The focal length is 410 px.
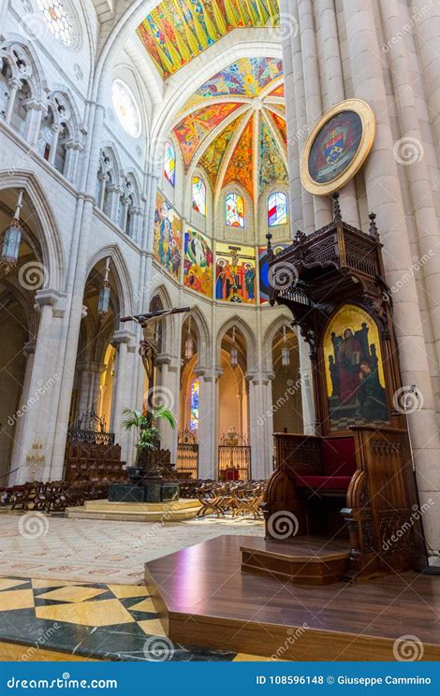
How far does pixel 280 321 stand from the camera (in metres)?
22.7

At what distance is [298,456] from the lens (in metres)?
4.62

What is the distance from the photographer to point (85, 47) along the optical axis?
14603mm

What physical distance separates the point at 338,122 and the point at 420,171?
5.11 feet

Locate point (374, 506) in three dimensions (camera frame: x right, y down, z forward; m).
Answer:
(1.27, 1.30, 3.39)

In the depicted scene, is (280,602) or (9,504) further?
(9,504)

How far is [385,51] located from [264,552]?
6.73 metres

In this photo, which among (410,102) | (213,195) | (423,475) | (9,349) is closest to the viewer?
(423,475)

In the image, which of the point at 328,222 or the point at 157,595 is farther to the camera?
the point at 328,222

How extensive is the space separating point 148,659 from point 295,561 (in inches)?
56.5

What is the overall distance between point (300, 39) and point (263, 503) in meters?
8.36

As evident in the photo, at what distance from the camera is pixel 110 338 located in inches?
812

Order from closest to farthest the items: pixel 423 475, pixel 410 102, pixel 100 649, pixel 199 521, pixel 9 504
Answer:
pixel 100 649
pixel 423 475
pixel 410 102
pixel 199 521
pixel 9 504

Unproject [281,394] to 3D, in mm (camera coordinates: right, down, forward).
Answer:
(4369, 3297, 29381)

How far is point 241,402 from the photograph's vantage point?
2856cm

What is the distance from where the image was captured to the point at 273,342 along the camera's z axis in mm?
25867

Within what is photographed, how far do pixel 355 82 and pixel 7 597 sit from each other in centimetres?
718

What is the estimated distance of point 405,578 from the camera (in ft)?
10.6

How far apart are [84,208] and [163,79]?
9.83 meters

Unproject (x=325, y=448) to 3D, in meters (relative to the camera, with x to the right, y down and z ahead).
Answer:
(1.26, 1.20, 4.93)

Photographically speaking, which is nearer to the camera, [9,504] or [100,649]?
[100,649]

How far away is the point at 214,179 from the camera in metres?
24.4

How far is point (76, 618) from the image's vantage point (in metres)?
2.41
